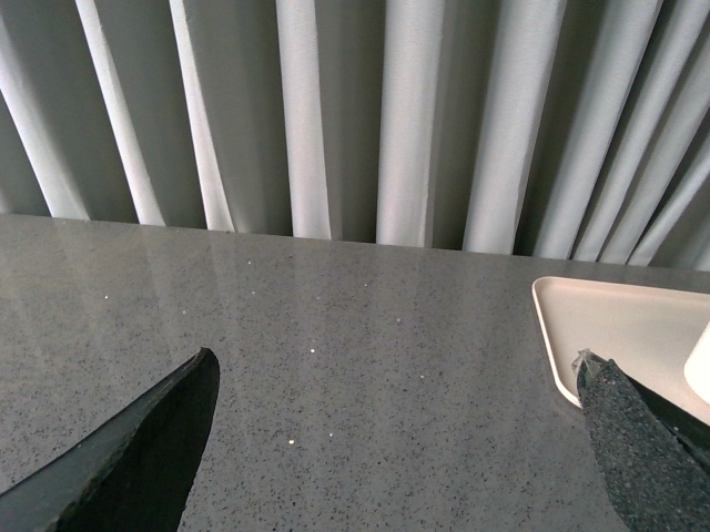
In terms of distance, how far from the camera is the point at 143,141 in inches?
24.49

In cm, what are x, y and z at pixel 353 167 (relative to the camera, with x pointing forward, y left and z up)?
(63.9, 0.1, 15.0)

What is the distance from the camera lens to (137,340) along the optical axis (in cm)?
47.6

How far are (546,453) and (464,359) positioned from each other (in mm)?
121

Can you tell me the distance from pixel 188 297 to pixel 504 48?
0.482 metres

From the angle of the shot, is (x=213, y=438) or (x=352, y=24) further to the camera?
(x=352, y=24)

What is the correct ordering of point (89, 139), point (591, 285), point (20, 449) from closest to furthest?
point (20, 449) → point (591, 285) → point (89, 139)

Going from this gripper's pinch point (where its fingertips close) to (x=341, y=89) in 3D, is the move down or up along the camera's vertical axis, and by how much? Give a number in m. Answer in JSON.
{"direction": "up", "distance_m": 0.254}

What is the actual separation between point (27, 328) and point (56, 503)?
0.545 meters

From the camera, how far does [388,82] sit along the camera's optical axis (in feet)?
1.786

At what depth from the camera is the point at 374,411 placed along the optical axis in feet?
1.300

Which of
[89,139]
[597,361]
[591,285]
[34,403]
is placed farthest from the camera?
[89,139]

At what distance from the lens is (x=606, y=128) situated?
526mm

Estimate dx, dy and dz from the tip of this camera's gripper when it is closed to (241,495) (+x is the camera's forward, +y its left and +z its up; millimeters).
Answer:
(224, 92, -145)

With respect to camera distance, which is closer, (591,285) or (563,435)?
(563,435)

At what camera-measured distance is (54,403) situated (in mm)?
398

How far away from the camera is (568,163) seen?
1.881 ft

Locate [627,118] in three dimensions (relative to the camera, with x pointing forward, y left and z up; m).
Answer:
(0.527, -0.328, 0.185)

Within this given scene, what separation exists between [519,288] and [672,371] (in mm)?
189

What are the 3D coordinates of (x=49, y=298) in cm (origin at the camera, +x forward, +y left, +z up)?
(54.4, 37.8, -3.3)

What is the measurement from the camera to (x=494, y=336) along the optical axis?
491 mm

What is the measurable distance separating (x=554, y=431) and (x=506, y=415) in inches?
1.60

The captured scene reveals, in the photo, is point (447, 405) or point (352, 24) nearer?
point (447, 405)

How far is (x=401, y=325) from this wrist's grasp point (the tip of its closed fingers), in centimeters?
40.8

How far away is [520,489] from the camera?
1.097 ft

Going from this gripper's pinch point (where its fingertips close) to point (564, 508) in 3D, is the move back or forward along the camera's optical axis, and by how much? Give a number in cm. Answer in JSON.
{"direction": "forward", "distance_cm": 22.0}

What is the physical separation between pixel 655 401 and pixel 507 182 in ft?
1.801
